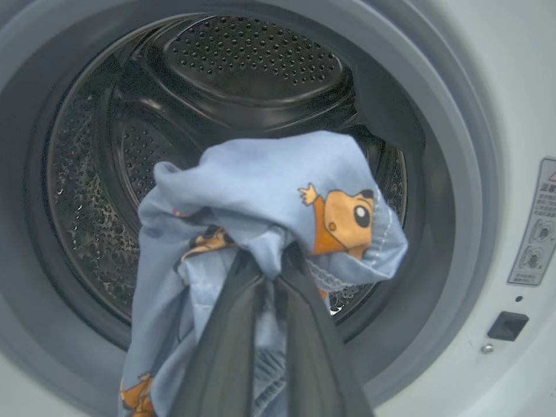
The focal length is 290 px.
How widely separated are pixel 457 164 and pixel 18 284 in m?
0.28

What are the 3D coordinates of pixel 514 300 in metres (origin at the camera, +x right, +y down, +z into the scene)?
(0.157, 0.062, 0.186)

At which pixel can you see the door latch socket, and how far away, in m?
[507,326], 0.193 m

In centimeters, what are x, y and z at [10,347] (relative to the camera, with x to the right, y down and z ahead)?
(-17.9, 9.3, 18.4)

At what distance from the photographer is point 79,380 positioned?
8.25 inches

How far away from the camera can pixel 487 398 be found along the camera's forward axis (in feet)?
0.69

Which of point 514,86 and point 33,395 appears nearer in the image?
point 514,86

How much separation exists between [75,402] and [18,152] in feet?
0.59

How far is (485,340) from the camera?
19.7cm

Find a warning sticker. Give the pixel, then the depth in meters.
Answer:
(543,222), 0.164 meters

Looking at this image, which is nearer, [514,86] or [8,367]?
[514,86]

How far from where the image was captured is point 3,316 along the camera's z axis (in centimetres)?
17.8

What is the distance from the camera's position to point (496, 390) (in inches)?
8.23

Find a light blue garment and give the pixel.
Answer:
(268, 191)

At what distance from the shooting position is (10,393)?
0.20 m

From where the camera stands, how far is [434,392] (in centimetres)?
21.6

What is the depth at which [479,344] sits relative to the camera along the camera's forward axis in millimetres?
198

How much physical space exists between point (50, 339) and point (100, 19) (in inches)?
8.58
